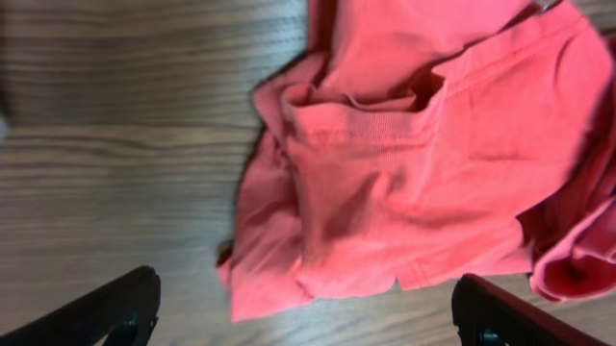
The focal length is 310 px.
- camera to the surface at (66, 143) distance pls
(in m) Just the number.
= 0.158
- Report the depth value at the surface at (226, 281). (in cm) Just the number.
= 21.0
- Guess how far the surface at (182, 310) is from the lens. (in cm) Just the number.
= 21.6
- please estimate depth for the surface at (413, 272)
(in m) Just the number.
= 0.213
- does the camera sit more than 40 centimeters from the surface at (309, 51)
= nope
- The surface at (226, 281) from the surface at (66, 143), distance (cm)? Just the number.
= 12.2
